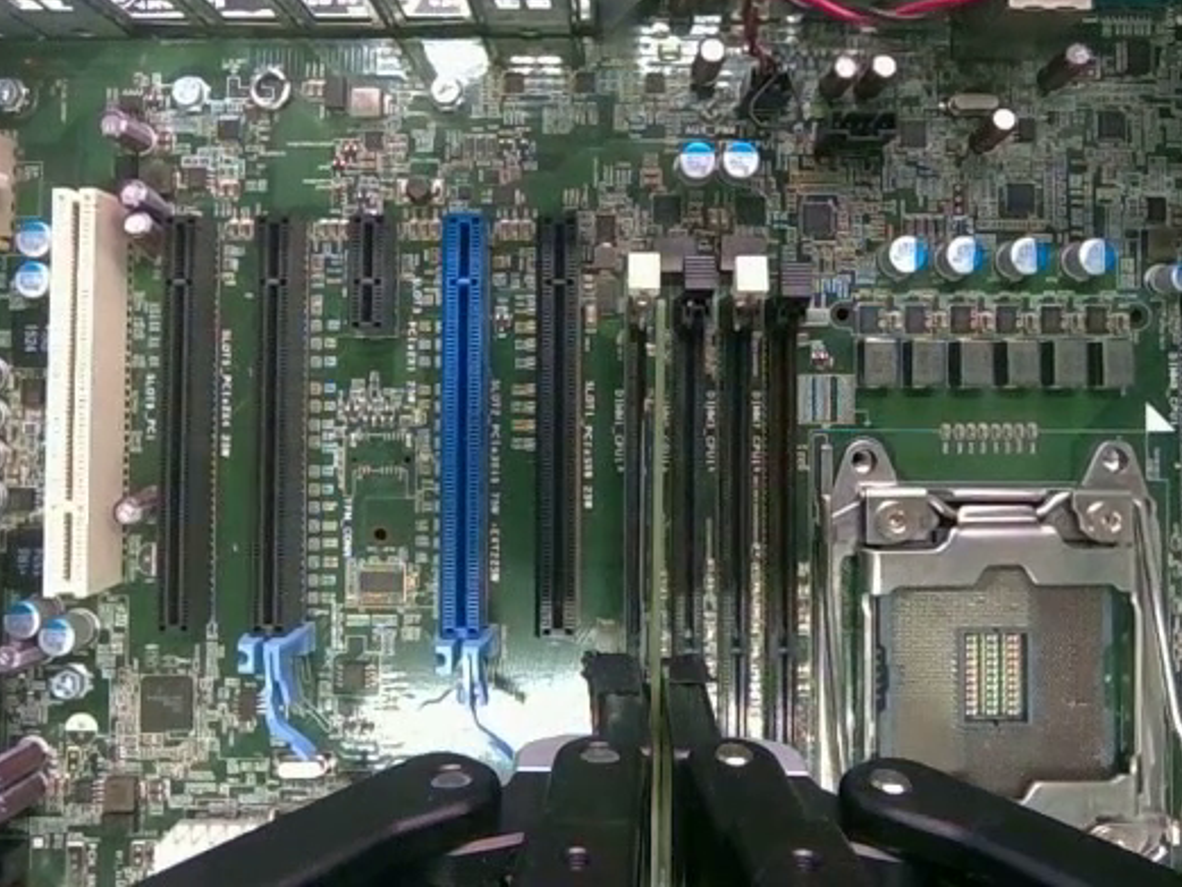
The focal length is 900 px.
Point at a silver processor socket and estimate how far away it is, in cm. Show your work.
Pixel: (992, 649)
Edge pixels: (821, 643), (1170, 649)
Span in the image = √((1170 - 821)² + (649 - 643)²) = 349 px
Actual span ≈ 7.5 cm
Distance = focal length · actual span / span in the image = 900 · 7.5 / 349 = 19.3 cm
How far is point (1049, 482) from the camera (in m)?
0.20
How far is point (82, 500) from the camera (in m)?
0.18
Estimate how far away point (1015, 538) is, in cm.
19.1
